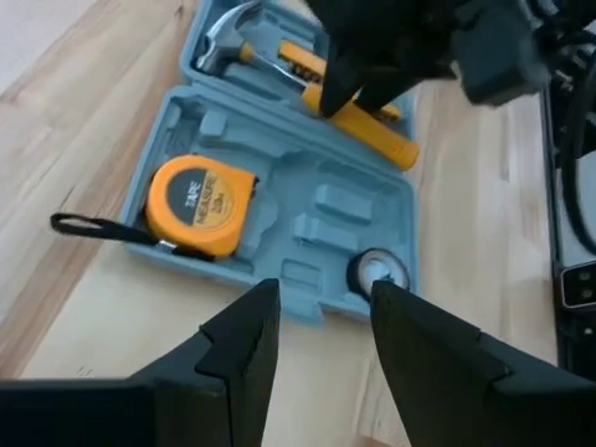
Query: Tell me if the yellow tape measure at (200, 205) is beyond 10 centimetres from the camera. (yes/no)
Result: yes
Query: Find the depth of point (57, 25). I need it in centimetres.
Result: 27.1
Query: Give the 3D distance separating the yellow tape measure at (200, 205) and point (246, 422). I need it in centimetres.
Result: 18.3
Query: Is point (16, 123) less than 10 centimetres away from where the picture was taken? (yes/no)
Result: no
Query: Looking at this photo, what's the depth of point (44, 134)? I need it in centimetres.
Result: 23.8
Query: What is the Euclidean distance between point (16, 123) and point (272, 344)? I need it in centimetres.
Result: 23.2
